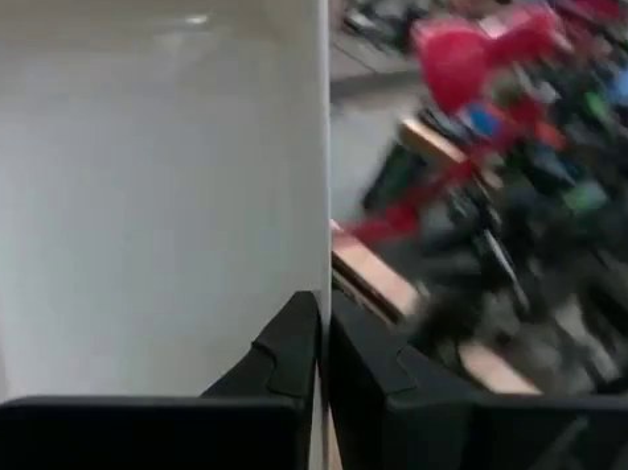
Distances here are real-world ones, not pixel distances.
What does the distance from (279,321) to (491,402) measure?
5.2cm

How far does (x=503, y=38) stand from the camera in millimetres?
514

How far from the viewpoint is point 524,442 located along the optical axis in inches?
1.45

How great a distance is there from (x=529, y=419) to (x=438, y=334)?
793 mm

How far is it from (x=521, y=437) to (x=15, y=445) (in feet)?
0.137

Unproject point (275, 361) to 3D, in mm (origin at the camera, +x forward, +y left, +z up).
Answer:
(68, 6, -20)

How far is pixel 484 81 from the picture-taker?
53.3 centimetres

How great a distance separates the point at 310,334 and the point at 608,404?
49 millimetres

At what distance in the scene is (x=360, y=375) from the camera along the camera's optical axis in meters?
0.070

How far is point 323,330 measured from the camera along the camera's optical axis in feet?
0.294

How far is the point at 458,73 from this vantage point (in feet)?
1.728

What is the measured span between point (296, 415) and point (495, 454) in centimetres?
1.7

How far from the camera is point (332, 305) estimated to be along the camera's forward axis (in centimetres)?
9.4

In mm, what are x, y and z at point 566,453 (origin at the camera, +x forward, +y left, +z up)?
(38, -21, -19)

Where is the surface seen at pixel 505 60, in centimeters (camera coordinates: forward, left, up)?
(52.3, -22.6, 20.8)

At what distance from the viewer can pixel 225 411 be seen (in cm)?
3.4

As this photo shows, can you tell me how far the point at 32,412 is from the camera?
32 millimetres
